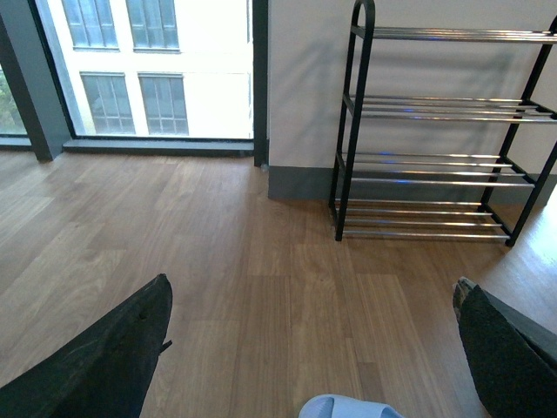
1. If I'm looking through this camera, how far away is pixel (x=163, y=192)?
~1.184 meters
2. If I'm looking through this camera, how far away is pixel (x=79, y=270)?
~0.843 meters
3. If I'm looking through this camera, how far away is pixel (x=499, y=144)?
~1.028 meters
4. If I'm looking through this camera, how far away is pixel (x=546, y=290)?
~0.790 meters
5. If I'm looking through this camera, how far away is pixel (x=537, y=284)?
~0.807 meters
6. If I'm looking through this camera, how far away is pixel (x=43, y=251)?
~0.906 meters
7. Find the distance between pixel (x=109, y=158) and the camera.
~1.433 meters
